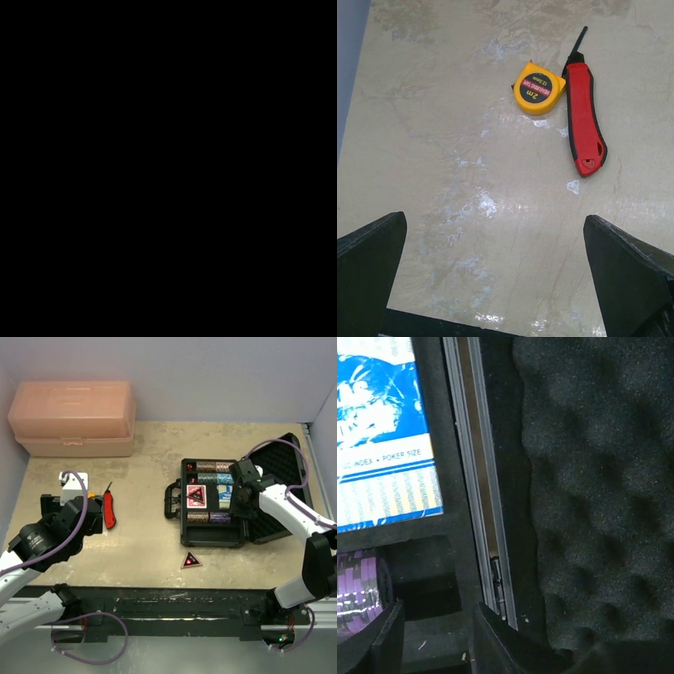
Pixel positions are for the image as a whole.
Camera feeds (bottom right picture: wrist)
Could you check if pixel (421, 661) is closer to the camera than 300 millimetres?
yes

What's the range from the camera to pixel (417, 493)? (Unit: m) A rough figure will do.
It's roughly 0.14 metres from the lens.

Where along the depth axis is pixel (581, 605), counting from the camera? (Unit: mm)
The camera is 169 millimetres from pixel (581, 605).

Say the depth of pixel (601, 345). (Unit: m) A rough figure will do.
Estimated at 0.13 metres.

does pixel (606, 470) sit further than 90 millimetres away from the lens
yes

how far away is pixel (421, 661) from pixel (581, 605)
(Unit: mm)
I get 98 millimetres.

